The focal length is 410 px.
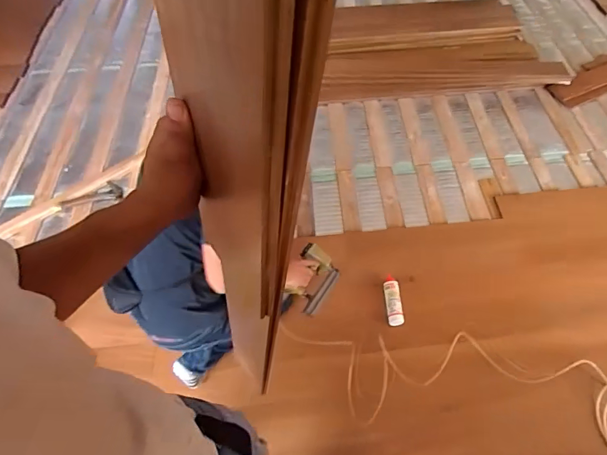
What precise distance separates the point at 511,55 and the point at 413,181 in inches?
40.28

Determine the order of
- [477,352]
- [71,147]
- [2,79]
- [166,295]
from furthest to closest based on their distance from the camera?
[2,79], [71,147], [477,352], [166,295]

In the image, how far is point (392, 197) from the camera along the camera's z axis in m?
1.795

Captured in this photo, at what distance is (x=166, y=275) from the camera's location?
1113mm

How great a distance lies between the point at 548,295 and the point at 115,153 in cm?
200.9

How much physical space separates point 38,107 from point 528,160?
96.27 inches

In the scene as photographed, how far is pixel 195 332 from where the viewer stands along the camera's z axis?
115.2cm

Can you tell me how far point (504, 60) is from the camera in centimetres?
208.4

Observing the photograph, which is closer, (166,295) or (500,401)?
(166,295)

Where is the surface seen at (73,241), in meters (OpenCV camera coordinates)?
(-0.219, 0.013, 0.431)

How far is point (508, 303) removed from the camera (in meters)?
1.479

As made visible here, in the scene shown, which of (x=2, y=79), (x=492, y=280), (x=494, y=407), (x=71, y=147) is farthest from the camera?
(x=2, y=79)

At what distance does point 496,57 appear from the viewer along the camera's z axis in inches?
83.39

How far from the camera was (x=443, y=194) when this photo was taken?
176.7 cm

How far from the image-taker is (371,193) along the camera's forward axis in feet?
6.040

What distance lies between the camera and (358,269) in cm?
165.9

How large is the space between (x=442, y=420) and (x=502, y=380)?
0.820 feet

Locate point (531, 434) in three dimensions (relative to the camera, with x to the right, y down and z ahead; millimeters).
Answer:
(712, 645, 1208)

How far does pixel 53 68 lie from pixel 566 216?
2.718m

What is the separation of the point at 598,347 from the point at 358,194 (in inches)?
43.35

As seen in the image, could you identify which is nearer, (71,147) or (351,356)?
(351,356)

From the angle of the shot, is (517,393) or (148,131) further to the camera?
(148,131)

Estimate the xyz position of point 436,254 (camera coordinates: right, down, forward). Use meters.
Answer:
(0.566, 0.114, 1.656)
